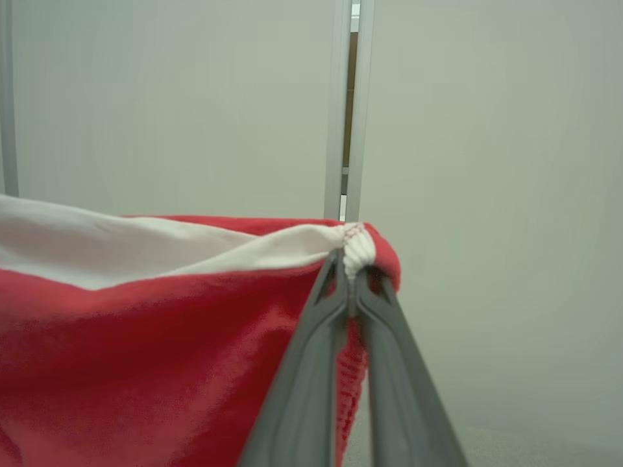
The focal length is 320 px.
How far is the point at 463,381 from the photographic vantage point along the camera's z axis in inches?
27.54

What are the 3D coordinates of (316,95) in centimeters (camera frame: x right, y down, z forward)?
(1.2, -31.0, 71.6)

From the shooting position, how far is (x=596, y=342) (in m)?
0.609

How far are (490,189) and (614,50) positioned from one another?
1.129 feet

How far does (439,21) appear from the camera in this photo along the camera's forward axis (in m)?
0.627

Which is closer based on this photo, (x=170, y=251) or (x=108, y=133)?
(x=170, y=251)

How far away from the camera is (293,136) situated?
0.744 meters

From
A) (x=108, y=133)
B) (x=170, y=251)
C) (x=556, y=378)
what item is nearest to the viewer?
(x=170, y=251)

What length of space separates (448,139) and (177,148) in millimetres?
650

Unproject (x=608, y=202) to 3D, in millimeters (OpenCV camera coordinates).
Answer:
(591, -63, 575)

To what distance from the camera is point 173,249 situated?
0.128 meters

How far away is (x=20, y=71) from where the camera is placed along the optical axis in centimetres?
95.2

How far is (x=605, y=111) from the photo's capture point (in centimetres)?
55.9

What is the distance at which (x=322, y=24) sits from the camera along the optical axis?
2.264 ft

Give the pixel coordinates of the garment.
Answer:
[120, 338]

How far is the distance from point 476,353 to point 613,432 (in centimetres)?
33.8

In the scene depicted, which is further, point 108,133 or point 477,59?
point 108,133

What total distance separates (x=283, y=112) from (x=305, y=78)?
8.8 centimetres
